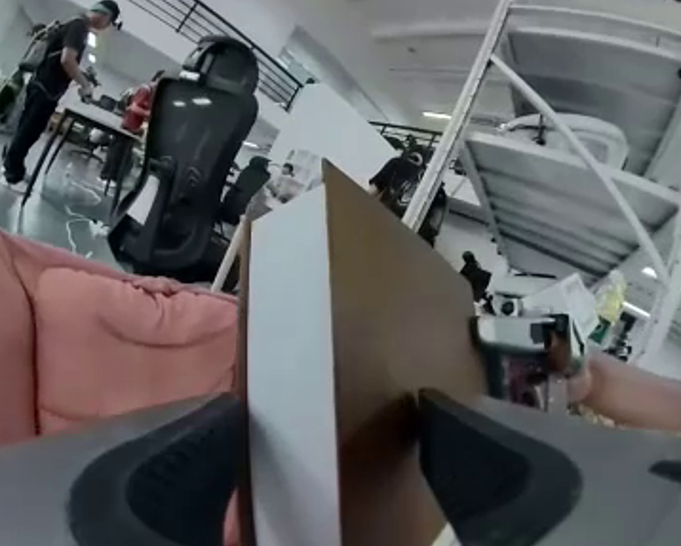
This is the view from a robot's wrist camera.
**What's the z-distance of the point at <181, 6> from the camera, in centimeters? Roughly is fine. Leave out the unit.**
348

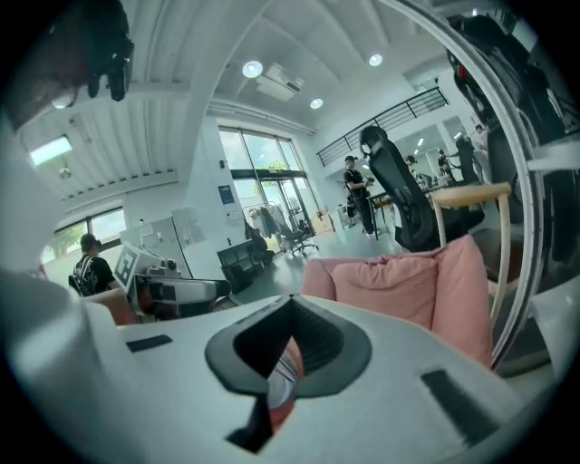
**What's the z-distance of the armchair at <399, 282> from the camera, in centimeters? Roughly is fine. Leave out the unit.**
41

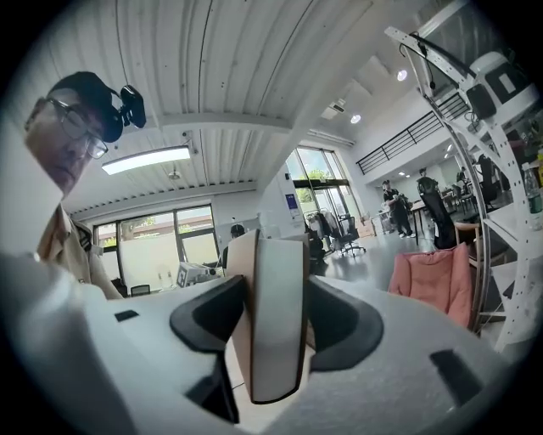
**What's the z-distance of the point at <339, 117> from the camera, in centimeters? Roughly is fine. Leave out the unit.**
455

